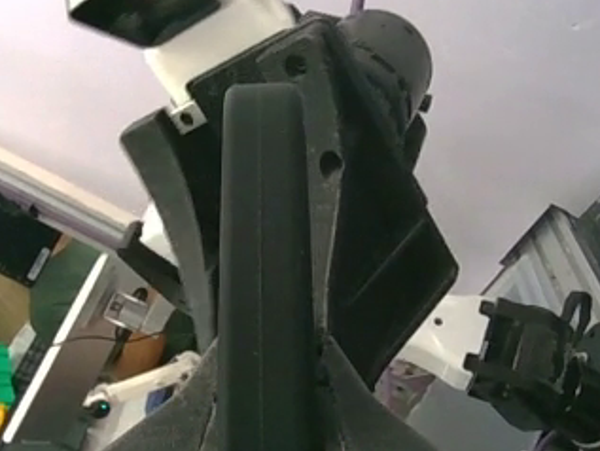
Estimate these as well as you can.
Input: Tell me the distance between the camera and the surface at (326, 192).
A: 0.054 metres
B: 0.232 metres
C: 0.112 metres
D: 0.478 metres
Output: B
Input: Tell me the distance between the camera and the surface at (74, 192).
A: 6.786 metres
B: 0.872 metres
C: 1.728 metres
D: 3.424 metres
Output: B
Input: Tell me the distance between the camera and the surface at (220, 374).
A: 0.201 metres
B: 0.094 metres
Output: B
